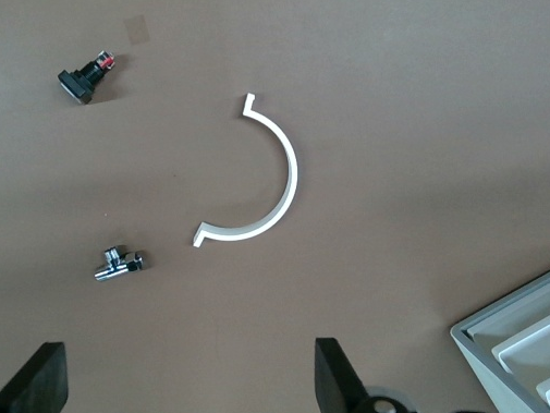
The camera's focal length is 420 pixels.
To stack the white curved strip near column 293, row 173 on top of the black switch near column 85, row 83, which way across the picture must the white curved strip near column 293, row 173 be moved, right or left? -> Left
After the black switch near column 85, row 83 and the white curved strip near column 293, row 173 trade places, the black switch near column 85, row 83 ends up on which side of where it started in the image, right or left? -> Right
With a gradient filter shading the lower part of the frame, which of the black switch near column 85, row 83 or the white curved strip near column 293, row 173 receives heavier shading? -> The white curved strip
